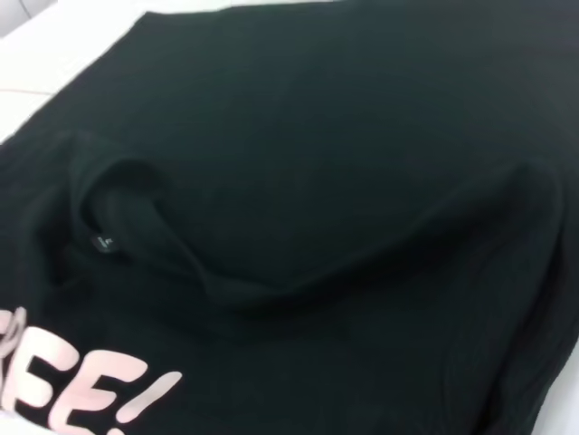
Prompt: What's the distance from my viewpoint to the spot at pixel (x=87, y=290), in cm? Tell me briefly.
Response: The spot at pixel (x=87, y=290) sits about 34.4 cm away.

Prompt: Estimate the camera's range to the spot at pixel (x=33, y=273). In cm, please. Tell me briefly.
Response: Its depth is about 37.1 cm.

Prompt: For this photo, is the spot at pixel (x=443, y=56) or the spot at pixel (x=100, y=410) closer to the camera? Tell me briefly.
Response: Pretty sure it's the spot at pixel (x=100, y=410).

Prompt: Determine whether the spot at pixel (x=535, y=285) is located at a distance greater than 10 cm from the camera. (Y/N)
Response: Y

